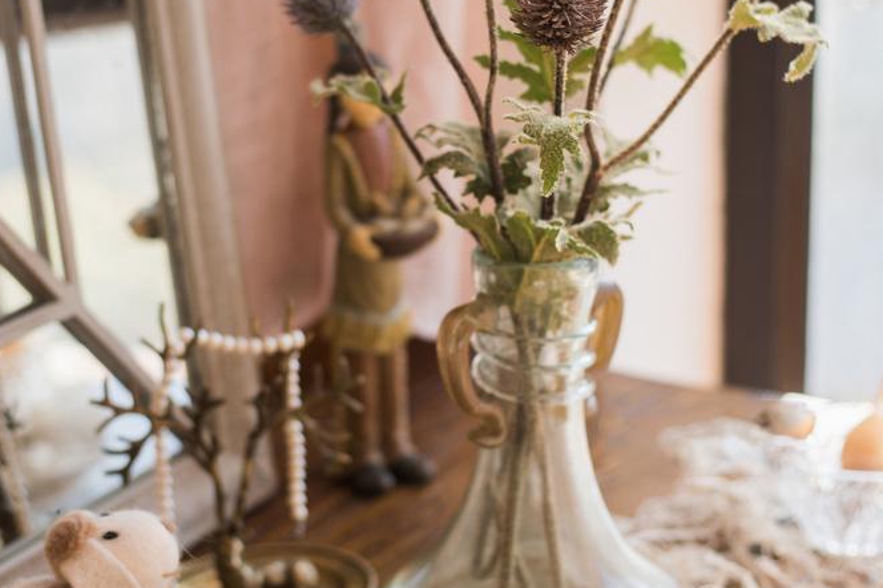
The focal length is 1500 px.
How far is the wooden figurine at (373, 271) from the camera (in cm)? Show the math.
Opposite edges: (367, 102), (367, 497)
Physical span ~ 29.3 cm
Apparent span = 497 - 102 = 395 px
Distance from the camera = focal length * physical span / apparent span = 1500 * 29.3 / 395 = 111.3 cm
